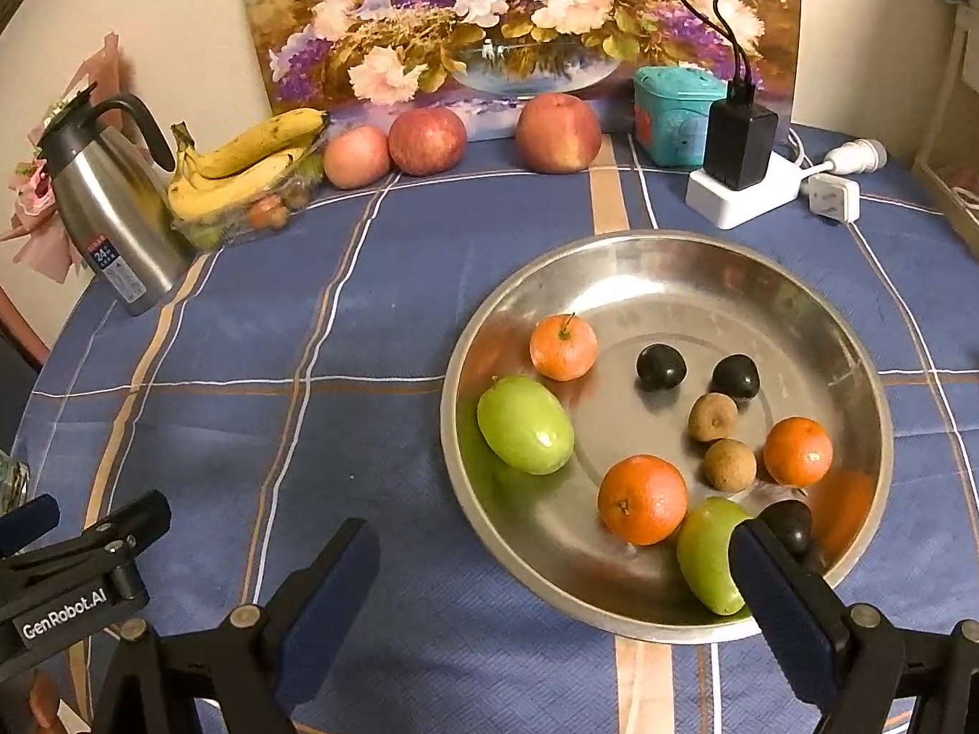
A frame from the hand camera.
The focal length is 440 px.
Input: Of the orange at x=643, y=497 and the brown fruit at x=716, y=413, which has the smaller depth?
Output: orange
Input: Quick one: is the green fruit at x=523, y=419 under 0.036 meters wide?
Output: no
